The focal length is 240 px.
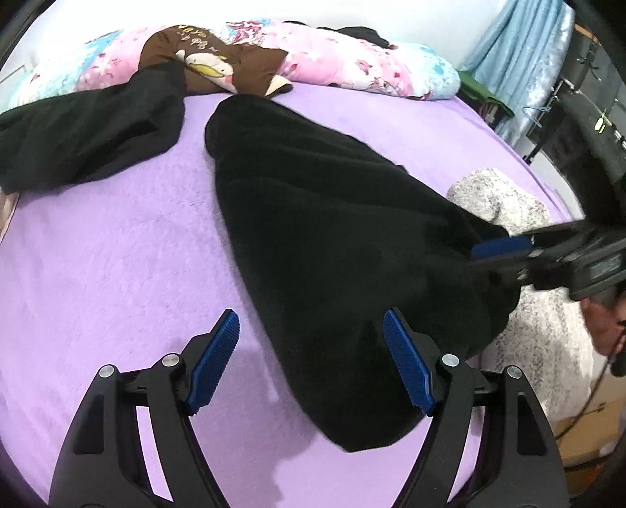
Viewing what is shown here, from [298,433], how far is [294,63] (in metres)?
0.838

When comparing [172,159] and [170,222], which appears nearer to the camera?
[170,222]

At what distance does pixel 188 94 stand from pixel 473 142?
3.125 feet

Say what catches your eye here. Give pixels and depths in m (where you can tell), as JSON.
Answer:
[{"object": "blue curtain", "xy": [520, 51]}, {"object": "large black garment", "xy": [333, 235]}, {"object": "grey fuzzy garment", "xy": [509, 203], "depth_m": 0.270}, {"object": "purple bed sheet", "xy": [117, 254], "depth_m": 0.224}]

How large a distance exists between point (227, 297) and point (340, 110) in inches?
21.67

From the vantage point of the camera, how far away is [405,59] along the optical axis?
730 mm

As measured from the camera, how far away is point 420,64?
2.390ft

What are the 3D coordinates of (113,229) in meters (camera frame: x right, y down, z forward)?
(-0.266, -0.029, 0.238)

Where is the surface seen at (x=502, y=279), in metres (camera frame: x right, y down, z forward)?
(0.150, 0.021, 0.140)

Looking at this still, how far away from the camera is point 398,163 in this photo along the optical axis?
0.452 meters

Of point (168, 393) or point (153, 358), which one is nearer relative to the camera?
point (168, 393)

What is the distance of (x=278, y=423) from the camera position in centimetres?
17.7

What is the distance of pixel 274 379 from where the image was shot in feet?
0.658

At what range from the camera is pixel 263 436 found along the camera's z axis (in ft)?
0.544

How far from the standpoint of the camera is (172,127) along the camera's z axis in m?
0.335

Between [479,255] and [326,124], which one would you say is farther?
[326,124]

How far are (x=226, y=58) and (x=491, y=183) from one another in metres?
0.685

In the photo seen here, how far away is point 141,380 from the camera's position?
0.060 meters
